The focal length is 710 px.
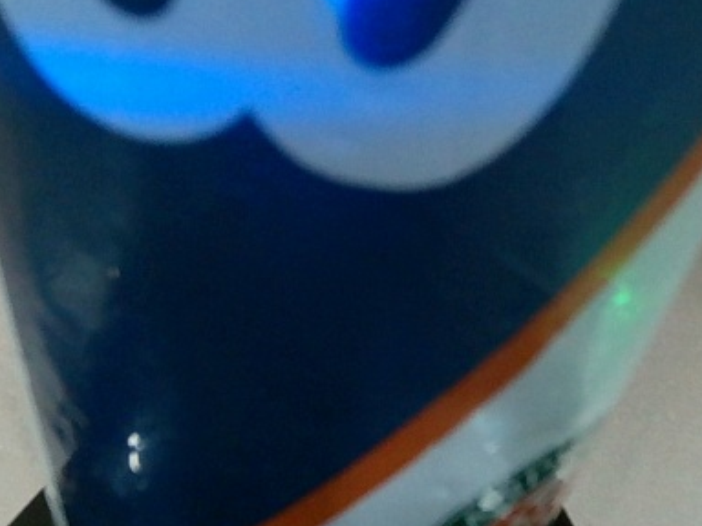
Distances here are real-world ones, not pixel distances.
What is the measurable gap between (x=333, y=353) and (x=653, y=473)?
0.365 feet

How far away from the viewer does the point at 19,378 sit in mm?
156

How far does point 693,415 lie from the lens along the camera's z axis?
0.165 m

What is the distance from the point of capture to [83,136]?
0.103m

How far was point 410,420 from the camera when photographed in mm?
125

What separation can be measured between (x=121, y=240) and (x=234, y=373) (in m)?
0.027

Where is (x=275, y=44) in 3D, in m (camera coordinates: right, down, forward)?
(-0.010, -0.029, 0.094)

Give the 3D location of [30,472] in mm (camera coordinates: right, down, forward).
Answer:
(-82, 54, 182)

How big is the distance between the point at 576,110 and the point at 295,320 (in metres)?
0.052

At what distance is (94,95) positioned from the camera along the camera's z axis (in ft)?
0.324

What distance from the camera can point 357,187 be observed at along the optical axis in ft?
0.334

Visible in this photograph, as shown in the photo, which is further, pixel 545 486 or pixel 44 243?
pixel 545 486

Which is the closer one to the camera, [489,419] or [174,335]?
[174,335]

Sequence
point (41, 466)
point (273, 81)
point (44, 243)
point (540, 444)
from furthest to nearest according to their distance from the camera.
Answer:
1. point (41, 466)
2. point (540, 444)
3. point (44, 243)
4. point (273, 81)

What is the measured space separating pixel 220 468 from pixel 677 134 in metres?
0.092

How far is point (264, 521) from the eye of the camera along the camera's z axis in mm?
123

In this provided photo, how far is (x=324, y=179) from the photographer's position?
101mm

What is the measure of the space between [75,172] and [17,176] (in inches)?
0.54

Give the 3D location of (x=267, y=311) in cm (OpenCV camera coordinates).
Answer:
(-1.3, 0.7, 11.0)

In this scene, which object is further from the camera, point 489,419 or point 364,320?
point 489,419

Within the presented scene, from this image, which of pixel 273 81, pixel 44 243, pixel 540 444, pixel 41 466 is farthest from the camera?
pixel 41 466

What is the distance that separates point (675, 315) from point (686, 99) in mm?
54

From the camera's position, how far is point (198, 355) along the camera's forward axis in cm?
11.3
